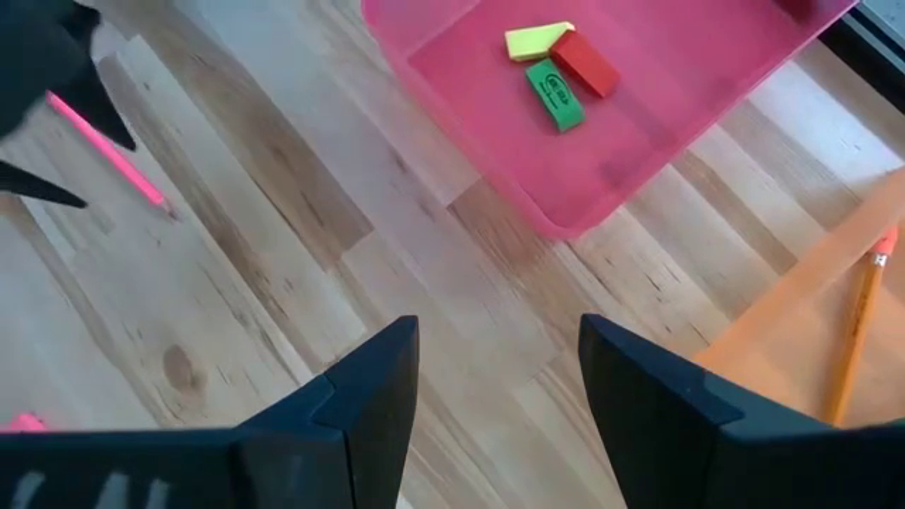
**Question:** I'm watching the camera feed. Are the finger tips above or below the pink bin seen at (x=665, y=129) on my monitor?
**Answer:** below

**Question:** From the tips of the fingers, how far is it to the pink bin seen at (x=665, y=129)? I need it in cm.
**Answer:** about 25.8 centimeters

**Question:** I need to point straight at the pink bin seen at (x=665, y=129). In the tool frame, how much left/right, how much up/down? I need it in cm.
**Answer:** 12.7 centimeters right, 2.7 centimeters up

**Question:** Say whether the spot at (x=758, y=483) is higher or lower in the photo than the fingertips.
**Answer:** lower

